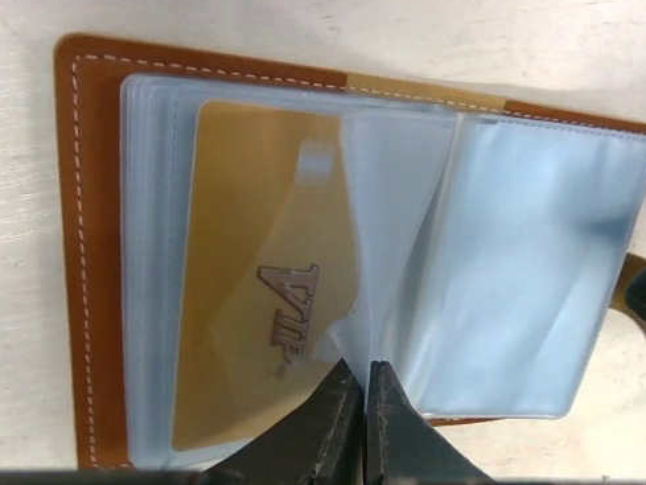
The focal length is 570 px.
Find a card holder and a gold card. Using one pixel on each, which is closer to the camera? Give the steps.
Card holder: pixel (99, 61), depth ≈ 10.9 cm
Gold card: pixel (271, 279), depth ≈ 14.3 cm
Compare the depths: 10.9 < 14.3
Answer: card holder
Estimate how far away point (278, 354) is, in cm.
15.3
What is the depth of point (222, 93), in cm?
12.0
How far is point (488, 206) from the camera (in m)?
0.155
